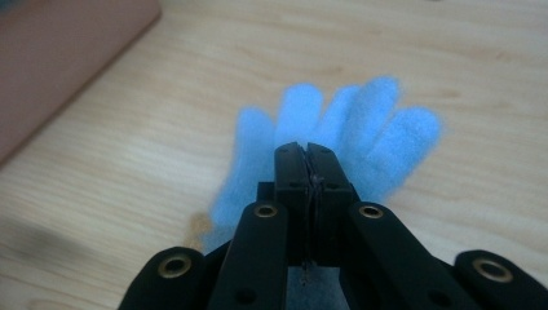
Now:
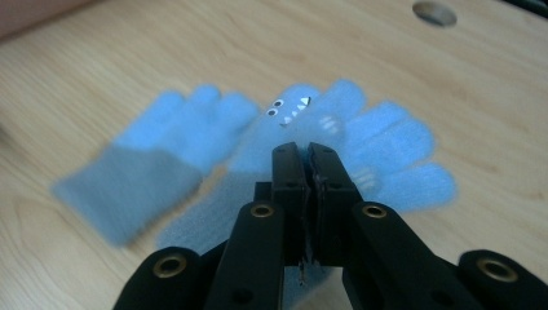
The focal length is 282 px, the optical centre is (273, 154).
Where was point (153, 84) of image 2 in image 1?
[207, 149]
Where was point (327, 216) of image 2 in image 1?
on the gripper
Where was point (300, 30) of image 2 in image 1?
[321, 42]
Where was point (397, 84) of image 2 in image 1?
[443, 66]
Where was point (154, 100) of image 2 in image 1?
[219, 166]
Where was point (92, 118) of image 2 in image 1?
[162, 212]
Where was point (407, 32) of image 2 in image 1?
[419, 12]
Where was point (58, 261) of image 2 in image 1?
out of view
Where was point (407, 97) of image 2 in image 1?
[460, 76]
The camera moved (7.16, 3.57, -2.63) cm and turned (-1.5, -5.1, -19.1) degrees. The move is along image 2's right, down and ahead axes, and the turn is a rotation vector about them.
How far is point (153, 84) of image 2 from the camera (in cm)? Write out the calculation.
In image 1: (207, 149)
Lens distortion: small
Corrected for the turn = (207, 149) rotated by (1.5, 5.1, 19.1) degrees = (239, 125)
Shift in x = 239 - 153 = 86 px
Pixels from centre = 239 - 273 = -34 px
Depth = (focal length * move right - pixels from centre * move ahead) / shift = (282 * 7.16 - (-34) * (-2.63)) / 86 = (2019.12 - 89.42) / 86 = 1929.7 / 86 = 22.4 cm
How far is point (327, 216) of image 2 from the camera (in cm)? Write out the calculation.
In image 1: it moves with the camera, so can't triangulate
Depth: about 7.5 cm
